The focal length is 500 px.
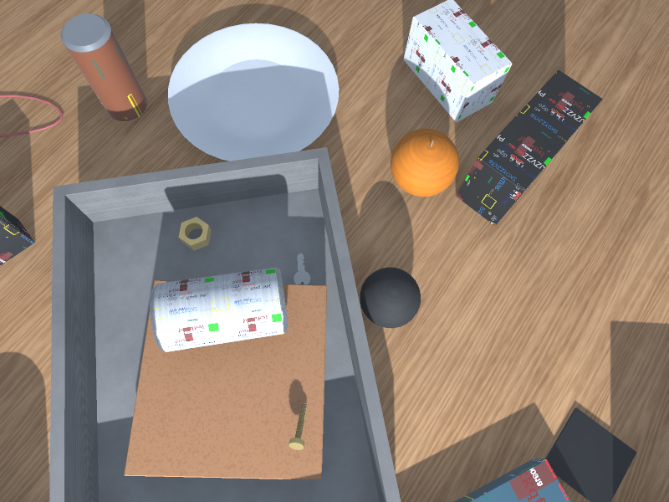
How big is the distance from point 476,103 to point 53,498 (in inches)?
24.90

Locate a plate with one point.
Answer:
[252, 92]

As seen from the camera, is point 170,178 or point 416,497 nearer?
point 416,497

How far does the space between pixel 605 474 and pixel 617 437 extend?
4.1cm

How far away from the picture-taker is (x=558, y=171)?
650 millimetres

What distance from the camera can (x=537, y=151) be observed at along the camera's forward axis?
55.0 centimetres

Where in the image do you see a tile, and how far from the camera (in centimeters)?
(589, 458), 52.4 centimeters

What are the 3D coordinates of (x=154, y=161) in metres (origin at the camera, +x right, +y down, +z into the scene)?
(-0.230, -0.115, 0.637)

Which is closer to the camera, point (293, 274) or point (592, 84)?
point (293, 274)

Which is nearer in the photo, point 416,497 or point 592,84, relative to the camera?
point 416,497

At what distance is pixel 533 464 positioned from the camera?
502mm

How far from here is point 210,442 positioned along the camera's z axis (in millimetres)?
478

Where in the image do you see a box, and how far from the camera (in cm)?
(235, 402), 49.2 cm

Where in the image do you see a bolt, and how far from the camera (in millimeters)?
(297, 441), 456 millimeters

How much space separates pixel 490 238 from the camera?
61.4cm

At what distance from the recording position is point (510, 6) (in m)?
0.749

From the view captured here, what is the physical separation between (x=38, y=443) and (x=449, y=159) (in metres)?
0.537

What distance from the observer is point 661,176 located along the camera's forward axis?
0.652 metres

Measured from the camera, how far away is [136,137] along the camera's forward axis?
64.9cm

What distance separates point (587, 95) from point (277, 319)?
43.9 cm

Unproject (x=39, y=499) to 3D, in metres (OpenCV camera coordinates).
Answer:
(-0.294, 0.249, 0.498)
